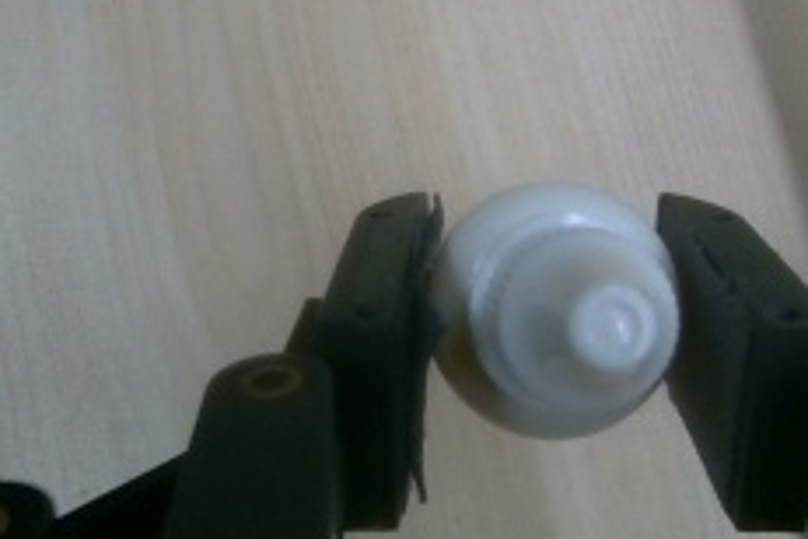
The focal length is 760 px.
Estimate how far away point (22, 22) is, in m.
0.157
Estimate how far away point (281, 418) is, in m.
0.065
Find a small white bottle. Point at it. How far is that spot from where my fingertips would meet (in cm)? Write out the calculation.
Where the fingertips would meet: pixel (531, 247), depth ≈ 11.2 cm
Small white bottle: pixel (550, 278), depth ≈ 7.8 cm
Ahead = object depth - fingertip depth = 7.8 - 11.2 = -3.4 cm
Right of the fingertips ≈ -0.1 cm
Down from the fingertips ≈ 0.1 cm
Distance = √(ahead² + right² + down²) = √((-3.4)² + (-0.1)² + 0.1²) = 3.4 cm
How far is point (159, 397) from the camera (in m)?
0.152
